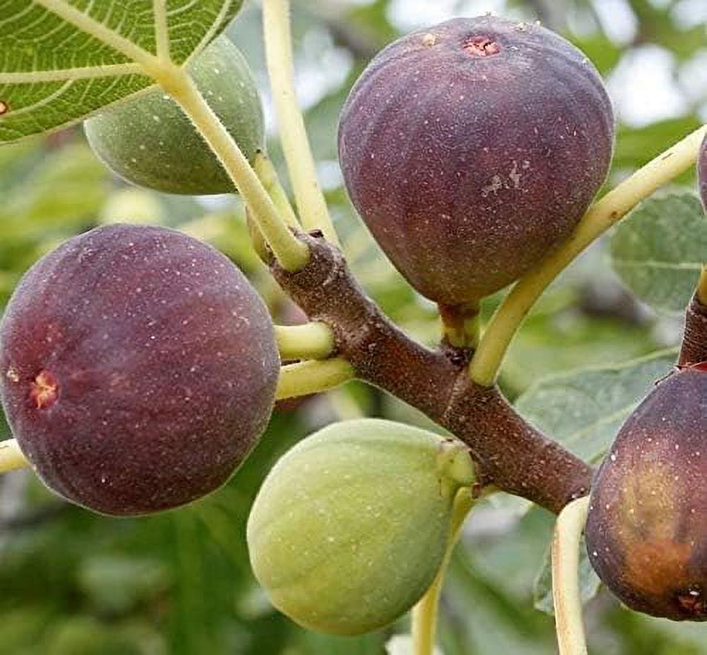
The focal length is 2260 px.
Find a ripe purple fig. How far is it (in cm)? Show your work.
Location: (474, 152)
Edges: (400, 271), (548, 31)
Span in the image = sqrt((548 - 400)^2 + (271 - 31)^2) = 282 px
True span: about 4.7 cm
Distance from the camera = focal length * true span / span in the image = 2260 * 4.7 / 282 = 37.7 cm
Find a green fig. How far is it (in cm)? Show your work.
Location: (355, 523)
Edges: (277, 605), (438, 436)
Span in the image = sqrt((438 - 277)^2 + (605 - 436)^2) = 233 px
True span: about 4.3 cm
Distance from the camera = focal length * true span / span in the image = 2260 * 4.3 / 233 = 41.7 cm
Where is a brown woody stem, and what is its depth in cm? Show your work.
Location: (433, 385)
Edges: (274, 263), (574, 498)
Span in the image = sqrt((574 - 274)^2 + (498 - 263)^2) = 381 px
True span: about 6.7 cm
Distance from the camera = focal length * true span / span in the image = 2260 * 6.7 / 381 = 39.7 cm
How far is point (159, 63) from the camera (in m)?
0.37
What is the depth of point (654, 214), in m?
0.51
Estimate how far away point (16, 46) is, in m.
0.36
